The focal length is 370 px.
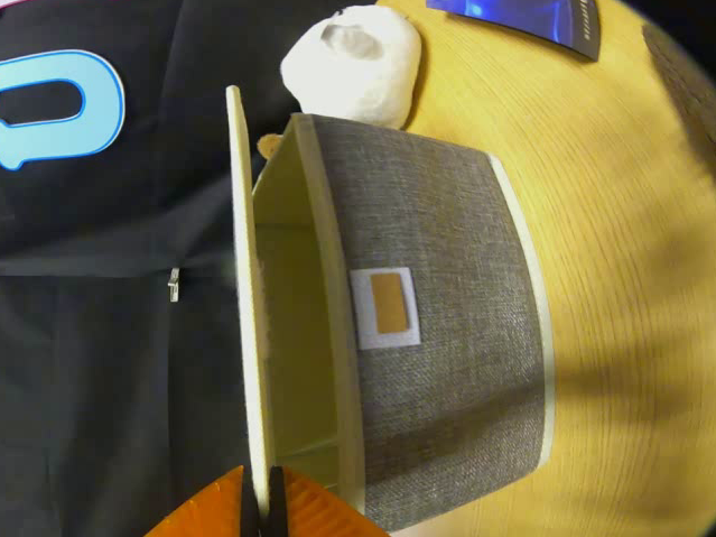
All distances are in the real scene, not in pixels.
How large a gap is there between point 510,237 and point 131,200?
2.810ft

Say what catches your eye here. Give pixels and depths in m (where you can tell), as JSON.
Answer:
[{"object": "grey fabric storage box", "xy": [452, 382], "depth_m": 0.188}, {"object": "white shoe", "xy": [354, 64], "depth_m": 0.296}, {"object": "wooden table", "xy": [649, 348]}, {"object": "black booth wall", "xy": [67, 370], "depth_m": 0.749}]

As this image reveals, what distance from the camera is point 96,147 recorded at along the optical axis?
0.578 metres

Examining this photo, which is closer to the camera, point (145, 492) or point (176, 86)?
point (176, 86)

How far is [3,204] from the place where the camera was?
58.4 centimetres

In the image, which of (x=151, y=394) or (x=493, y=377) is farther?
(x=151, y=394)

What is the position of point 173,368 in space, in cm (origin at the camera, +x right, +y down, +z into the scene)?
(-51.1, 31.6, 89.6)

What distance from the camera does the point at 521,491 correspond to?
9.51 inches

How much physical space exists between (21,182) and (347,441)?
2.978 ft

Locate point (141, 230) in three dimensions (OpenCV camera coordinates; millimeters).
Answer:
(-589, -141, 893)

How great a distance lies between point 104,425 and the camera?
0.729 m

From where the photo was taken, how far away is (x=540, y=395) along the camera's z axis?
0.227m

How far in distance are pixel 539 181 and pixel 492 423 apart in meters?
0.206

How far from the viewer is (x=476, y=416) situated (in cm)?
19.1

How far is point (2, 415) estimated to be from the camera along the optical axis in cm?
58.0

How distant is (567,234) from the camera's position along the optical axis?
24.3 cm

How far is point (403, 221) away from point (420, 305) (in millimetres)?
54

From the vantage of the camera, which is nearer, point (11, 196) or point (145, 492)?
point (11, 196)
